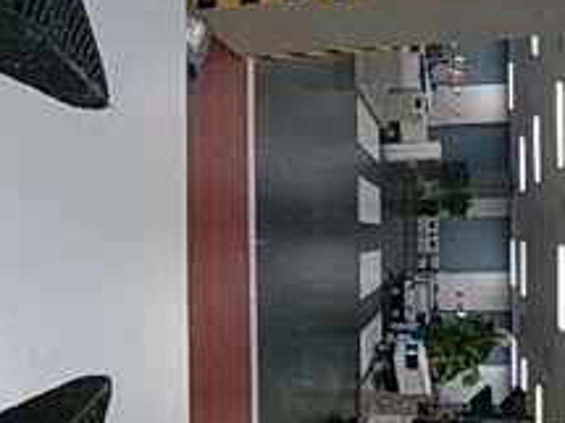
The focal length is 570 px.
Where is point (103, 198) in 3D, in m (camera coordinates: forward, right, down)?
(0.514, -0.154, -0.011)

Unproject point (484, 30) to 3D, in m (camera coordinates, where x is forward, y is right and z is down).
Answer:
(2.628, 0.948, -0.847)

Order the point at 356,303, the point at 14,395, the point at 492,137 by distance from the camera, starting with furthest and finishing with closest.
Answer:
1. the point at 492,137
2. the point at 356,303
3. the point at 14,395

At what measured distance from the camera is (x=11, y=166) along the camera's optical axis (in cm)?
41.7

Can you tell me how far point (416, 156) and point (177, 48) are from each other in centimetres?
896.8

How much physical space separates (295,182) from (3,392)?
13.105ft

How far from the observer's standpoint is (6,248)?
16.13 inches

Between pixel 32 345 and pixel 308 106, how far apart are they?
4500 mm

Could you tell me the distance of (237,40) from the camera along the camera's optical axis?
111.08 inches

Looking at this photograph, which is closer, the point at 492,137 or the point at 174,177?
the point at 174,177

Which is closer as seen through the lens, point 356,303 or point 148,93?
point 148,93

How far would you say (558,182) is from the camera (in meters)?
8.41

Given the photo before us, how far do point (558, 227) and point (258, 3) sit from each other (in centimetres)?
752.3

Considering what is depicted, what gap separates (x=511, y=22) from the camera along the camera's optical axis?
2531 mm

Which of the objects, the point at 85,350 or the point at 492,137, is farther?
the point at 492,137

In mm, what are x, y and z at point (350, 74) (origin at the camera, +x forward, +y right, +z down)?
(6650, 806, -1579)

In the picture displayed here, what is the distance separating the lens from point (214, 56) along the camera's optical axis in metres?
2.97

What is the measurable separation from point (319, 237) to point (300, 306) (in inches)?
31.41

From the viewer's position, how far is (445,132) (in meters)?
11.85

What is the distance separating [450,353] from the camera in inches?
345.28

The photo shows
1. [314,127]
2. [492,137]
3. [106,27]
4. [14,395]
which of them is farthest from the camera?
[492,137]

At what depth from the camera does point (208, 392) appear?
285.6 centimetres

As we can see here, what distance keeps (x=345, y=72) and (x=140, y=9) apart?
593.7 centimetres
